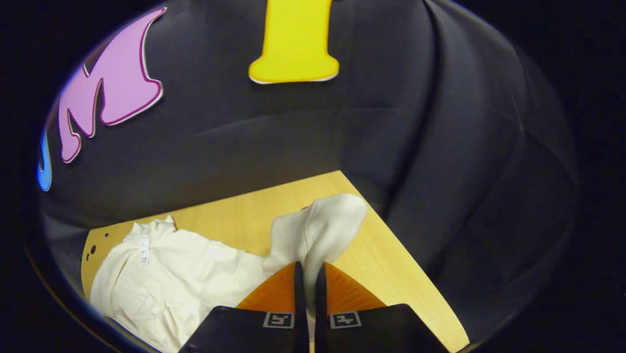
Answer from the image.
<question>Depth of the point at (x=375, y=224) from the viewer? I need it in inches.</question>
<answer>About 14.1 inches</answer>
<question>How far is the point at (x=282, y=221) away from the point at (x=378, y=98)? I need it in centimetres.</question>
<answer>About 38.0 centimetres</answer>
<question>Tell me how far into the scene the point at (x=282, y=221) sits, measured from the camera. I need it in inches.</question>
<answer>About 7.5 inches</answer>
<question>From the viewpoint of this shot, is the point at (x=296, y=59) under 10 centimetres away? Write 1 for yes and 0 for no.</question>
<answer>0</answer>
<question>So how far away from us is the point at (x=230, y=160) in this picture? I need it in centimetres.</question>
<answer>About 37.1 centimetres</answer>
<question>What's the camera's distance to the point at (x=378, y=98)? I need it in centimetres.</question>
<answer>About 38.2 centimetres</answer>
